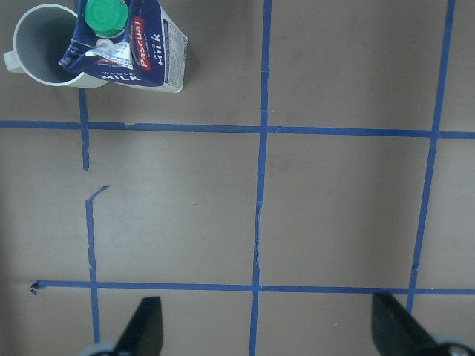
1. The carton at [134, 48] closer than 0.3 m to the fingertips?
Yes
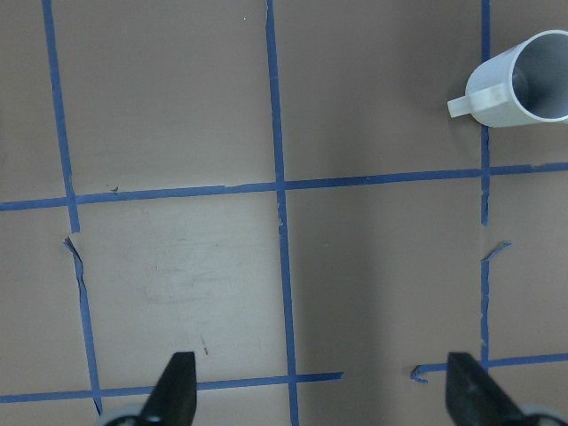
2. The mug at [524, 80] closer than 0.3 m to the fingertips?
No
